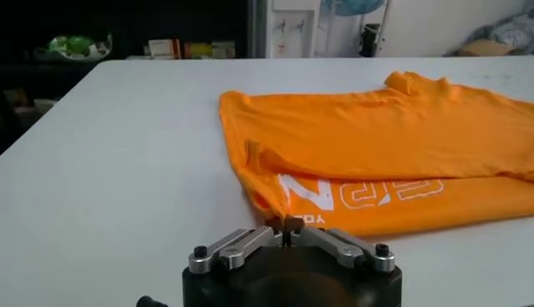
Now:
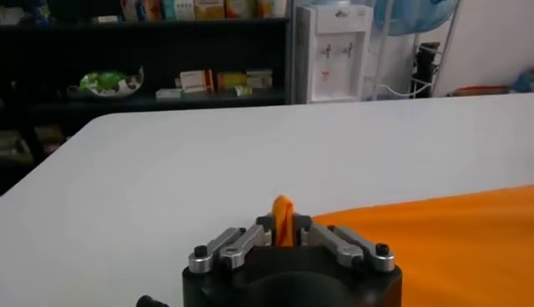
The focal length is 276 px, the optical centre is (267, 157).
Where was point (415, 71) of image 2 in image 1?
[360, 49]
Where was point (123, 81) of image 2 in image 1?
[93, 45]
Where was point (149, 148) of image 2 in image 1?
[140, 81]
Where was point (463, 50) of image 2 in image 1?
[402, 32]
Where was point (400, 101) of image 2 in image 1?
[311, 60]
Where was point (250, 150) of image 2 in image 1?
[206, 83]
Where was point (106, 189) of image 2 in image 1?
[117, 99]
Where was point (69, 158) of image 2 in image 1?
[86, 85]
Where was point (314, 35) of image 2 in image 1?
[271, 11]
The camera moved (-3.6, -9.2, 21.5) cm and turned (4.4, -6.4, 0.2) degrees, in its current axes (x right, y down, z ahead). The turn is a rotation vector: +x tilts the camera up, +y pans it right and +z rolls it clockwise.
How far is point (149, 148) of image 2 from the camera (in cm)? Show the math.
Match in image 1: (140, 81)
Lens distortion: small
Corrected for the turn = (140, 81) rotated by (-4.4, 6.4, -0.2) degrees = (177, 106)
Disparity in y = 106 - 148 = -42 px
Pixels from centre = 106 - 157 = -51 px
Depth = (focal length * move down - pixels from centre * move ahead) / disparity = (276 * (-9.2) - (-51) * 21.5) / (-42) = (-2539.2 - (-1096.5)) / (-42) = -1442.7 / (-42) = 34.4 cm
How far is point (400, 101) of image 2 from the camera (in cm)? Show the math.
Match in image 1: (311, 60)
Lens distortion: small
Corrected for the turn = (311, 60) rotated by (-4.4, 6.4, -0.2) degrees = (342, 81)
Disparity in x = 342 - 400 = -58 px
Pixels from centre = 342 - 267 = 75 px
Depth = (focal length * move right - pixels from centre * move ahead) / disparity = (276 * (-3.6) - 75 * 21.5) / (-58) = (-993.6 - 1612.5) / (-58) = -2606.1 / (-58) = 44.9 cm
